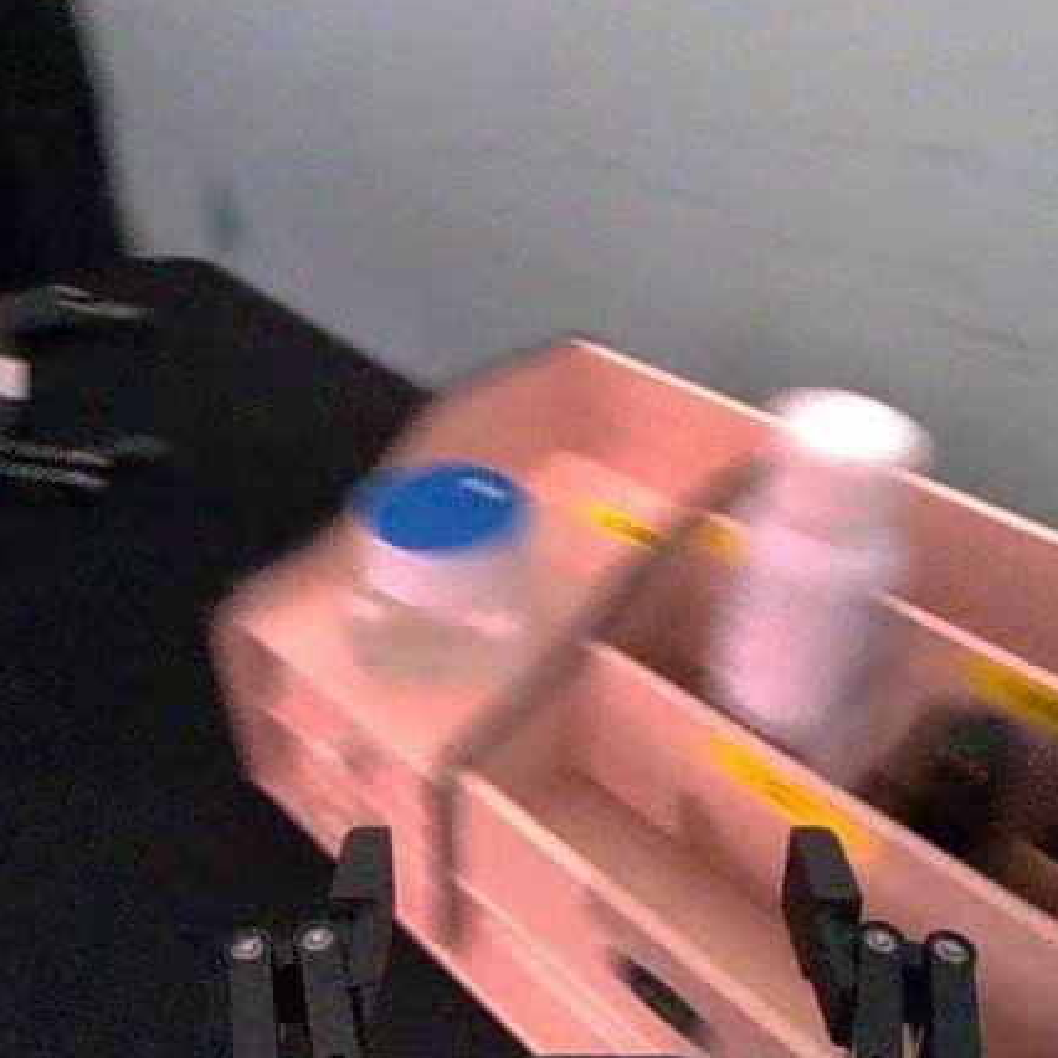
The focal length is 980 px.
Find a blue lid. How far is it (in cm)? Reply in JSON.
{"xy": [438, 507], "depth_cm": 30.3}
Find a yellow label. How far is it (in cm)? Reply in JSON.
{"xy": [768, 788], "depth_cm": 27.4}
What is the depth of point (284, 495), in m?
0.572
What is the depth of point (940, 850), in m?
0.245
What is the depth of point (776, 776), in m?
0.269
